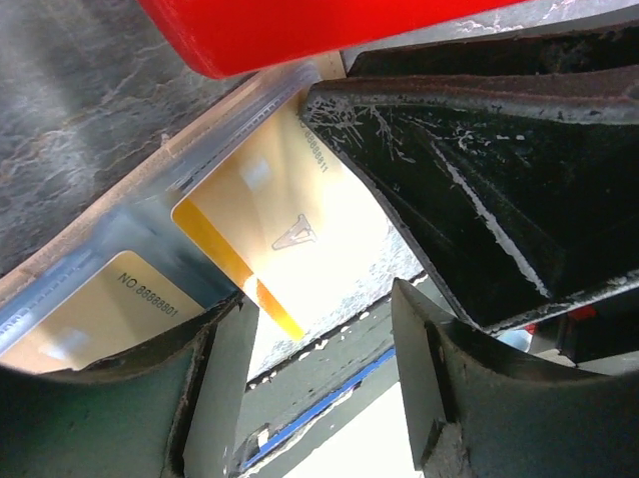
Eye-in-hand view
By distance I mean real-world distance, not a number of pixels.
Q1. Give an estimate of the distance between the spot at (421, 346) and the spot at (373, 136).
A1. Measured in 3D, the distance from the spot at (421, 346) to the spot at (373, 136) is 5.7 centimeters.

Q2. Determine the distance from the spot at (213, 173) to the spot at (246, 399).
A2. Straight-line distance, the spot at (213, 173) to the spot at (246, 399): 12.6 centimeters.

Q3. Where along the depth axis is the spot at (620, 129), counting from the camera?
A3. In this image, the depth of the spot at (620, 129) is roughly 6.8 centimeters.

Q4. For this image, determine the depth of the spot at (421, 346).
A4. The photo places the spot at (421, 346) at a depth of 10.6 centimeters.

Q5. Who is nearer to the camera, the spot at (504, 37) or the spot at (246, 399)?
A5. Comparing the spot at (504, 37) with the spot at (246, 399), the nearer to the camera is the spot at (504, 37).

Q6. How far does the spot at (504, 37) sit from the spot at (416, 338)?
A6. The distance of the spot at (416, 338) from the spot at (504, 37) is about 8.4 centimeters.

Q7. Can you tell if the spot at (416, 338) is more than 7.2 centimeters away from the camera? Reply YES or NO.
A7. YES

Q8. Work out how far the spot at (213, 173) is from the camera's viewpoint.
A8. The spot at (213, 173) is at a depth of 10.7 centimeters.

